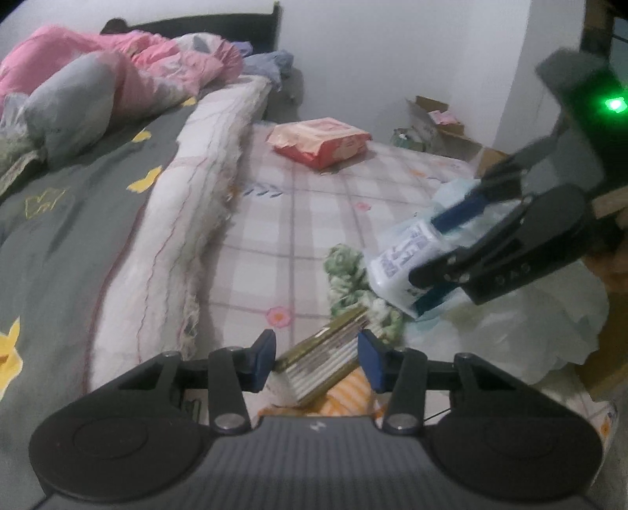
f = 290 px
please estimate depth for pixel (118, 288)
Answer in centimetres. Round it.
The camera is 15 cm from pixel (118, 288).
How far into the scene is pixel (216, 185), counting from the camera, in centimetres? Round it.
Depth: 29 cm.
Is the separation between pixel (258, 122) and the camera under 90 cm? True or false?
True
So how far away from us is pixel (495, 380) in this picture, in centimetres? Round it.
7 cm from the camera.
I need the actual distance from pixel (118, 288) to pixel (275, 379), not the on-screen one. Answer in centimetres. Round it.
About 11 cm apart.
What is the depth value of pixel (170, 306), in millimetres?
Estimated at 163 mm.
